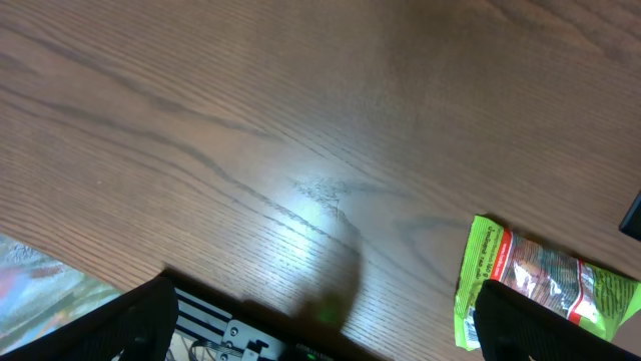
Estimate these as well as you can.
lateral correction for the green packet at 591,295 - right
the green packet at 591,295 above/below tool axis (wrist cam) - 148 mm down
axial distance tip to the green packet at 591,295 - 145 mm
